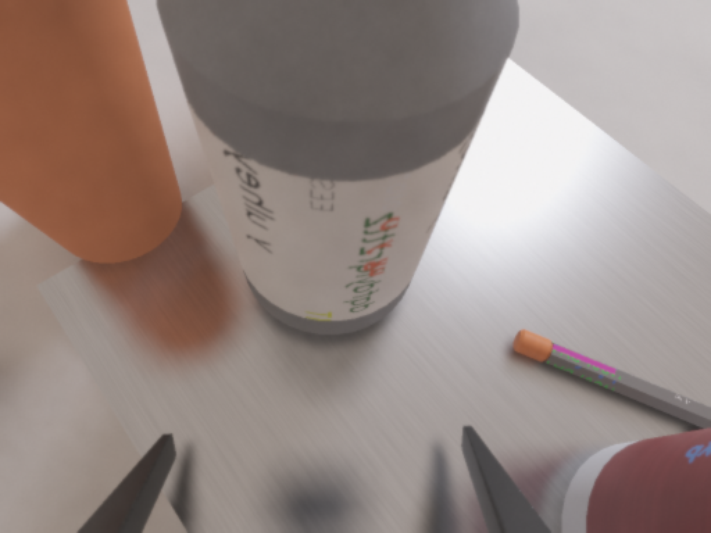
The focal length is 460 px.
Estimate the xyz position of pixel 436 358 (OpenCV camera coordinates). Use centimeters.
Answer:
(2.9, 3.3, 16.6)

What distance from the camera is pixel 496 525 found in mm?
108

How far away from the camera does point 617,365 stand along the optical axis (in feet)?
0.558

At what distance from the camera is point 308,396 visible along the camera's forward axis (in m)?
0.157

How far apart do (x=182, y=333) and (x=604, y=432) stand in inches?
5.93

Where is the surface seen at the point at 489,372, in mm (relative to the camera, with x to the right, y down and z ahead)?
(48, 38, 165)

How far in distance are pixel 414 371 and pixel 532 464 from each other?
0.158ft

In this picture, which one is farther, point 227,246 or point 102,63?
point 227,246

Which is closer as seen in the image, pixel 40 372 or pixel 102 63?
pixel 102 63

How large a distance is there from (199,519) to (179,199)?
114mm

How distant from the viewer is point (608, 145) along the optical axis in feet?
0.717

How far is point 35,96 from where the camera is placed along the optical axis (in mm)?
99

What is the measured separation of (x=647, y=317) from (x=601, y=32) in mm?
169

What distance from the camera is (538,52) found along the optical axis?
0.804ft

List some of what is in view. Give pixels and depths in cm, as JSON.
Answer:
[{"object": "bottle", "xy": [336, 136], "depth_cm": 7.5}, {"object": "cup", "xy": [82, 129], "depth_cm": 11.4}, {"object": "pencil", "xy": [613, 378], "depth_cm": 16.0}]

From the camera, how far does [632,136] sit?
223 mm

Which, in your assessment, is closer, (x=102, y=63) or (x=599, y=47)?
(x=102, y=63)

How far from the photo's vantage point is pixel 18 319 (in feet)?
0.532
